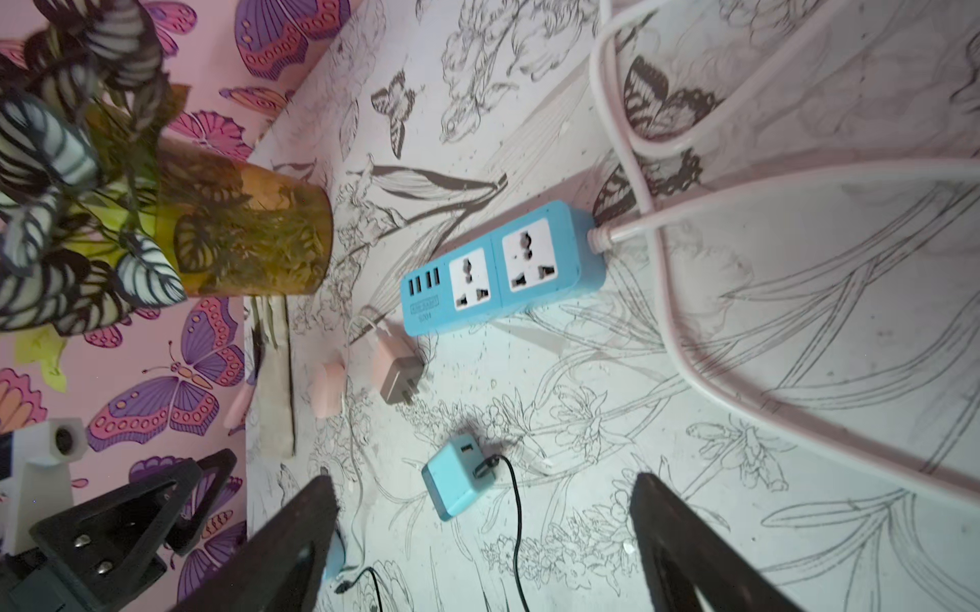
The off-center distance of the teal charger at pixel column 454, row 487 from the gripper centerline is 0.021 m to the left.
Looking down the gripper's axis, the fingertips are behind the teal charger at pixel column 454, row 487 by 0.103 m.
